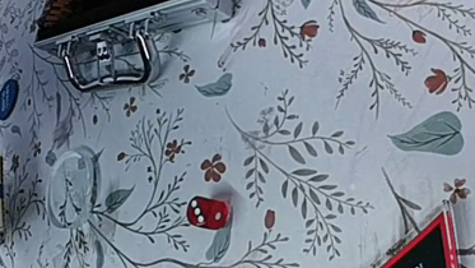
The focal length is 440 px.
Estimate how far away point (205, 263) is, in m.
0.23
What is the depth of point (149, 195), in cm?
27.2
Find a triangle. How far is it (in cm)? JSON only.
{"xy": [425, 266], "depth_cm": 15.5}
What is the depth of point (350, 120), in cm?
20.1
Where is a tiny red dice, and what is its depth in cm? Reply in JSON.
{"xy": [206, 212], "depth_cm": 22.1}
